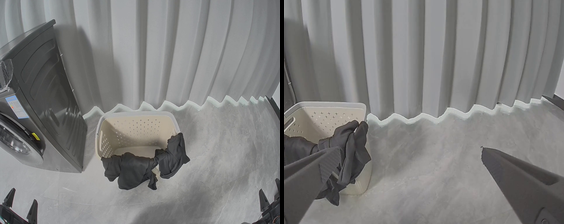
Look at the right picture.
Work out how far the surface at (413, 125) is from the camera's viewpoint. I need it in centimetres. Measured from the camera, the surface at (413, 125) is 108.5 centimetres away.
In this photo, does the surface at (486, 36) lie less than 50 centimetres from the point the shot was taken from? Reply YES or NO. NO.
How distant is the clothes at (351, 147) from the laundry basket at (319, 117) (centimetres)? Measured in 3D, the distance from the laundry basket at (319, 117) to the clothes at (351, 147) is 37.0 centimetres.
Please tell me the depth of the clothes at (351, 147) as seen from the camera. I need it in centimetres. The clothes at (351, 147) lies at roughly 42.9 centimetres from the camera.
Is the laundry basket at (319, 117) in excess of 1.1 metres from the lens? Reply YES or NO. NO.
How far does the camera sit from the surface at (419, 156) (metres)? The surface at (419, 156) sits 0.856 metres from the camera.
